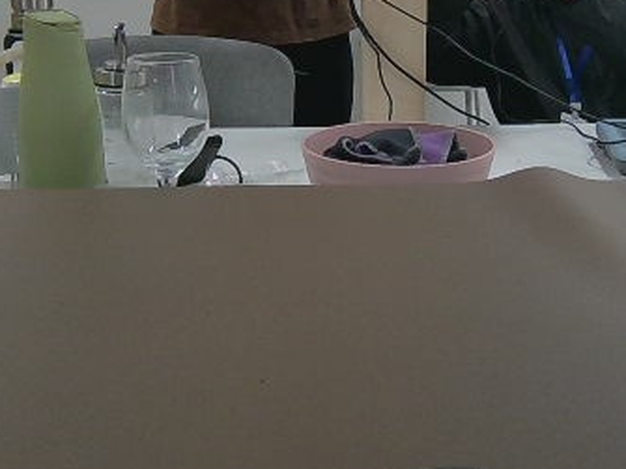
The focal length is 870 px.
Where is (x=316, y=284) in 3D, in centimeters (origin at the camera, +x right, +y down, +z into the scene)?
(0.2, 2.9, 51.1)

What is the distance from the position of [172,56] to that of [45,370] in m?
0.419

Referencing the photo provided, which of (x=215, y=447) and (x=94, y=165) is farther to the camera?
(x=94, y=165)

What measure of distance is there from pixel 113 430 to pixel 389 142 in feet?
1.808

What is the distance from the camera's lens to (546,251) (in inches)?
21.93

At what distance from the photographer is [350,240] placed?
582mm

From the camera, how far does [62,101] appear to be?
0.740 m

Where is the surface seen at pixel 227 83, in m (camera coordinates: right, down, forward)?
(-0.139, -0.246, 1.409)

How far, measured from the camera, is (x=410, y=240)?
0.580m

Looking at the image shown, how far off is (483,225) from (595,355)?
0.647 ft

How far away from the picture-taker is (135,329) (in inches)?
18.15

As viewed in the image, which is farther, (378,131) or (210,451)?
(378,131)

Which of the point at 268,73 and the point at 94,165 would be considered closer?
the point at 94,165

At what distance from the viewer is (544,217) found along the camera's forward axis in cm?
62.1

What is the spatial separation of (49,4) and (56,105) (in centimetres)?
36.0

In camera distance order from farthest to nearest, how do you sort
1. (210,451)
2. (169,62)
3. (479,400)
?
1. (169,62)
2. (479,400)
3. (210,451)

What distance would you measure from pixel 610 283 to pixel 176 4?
1.296 metres

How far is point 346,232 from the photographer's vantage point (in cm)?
59.8

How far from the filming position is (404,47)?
125.6 centimetres

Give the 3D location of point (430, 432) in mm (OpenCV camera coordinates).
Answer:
(49, 81, 363)

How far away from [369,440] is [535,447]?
67 mm

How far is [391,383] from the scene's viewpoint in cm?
40.2

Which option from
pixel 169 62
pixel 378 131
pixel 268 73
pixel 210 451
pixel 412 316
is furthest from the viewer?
pixel 268 73
